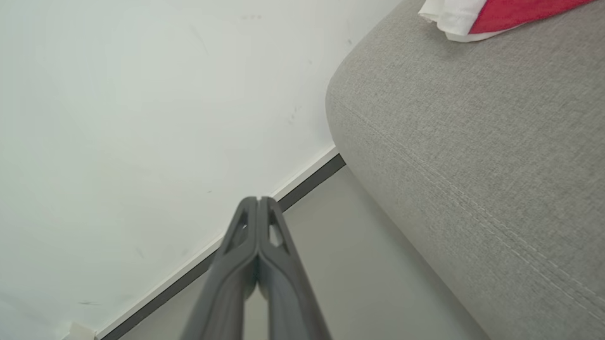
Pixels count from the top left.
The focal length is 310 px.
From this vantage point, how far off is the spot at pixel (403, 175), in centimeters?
29.8 cm
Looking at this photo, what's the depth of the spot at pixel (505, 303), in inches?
8.3 in
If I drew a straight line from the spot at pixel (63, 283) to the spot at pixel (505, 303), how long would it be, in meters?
1.044 m
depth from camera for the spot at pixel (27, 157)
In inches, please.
24.2 in
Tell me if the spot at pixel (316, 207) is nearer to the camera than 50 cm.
Nope
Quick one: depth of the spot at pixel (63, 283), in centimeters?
79.9 cm
